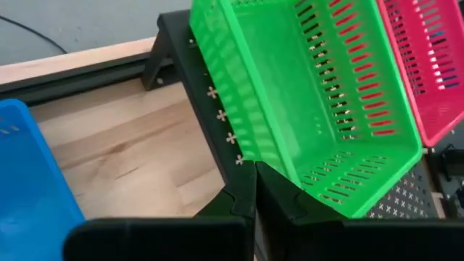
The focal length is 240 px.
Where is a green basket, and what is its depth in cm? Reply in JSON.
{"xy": [297, 54], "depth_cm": 19.0}
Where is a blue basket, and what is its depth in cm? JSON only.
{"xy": [40, 214], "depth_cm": 21.2}
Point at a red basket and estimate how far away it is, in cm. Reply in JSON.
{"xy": [424, 25], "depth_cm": 21.9}
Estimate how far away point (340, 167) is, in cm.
17.1
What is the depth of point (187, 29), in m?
0.148
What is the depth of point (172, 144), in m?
0.274
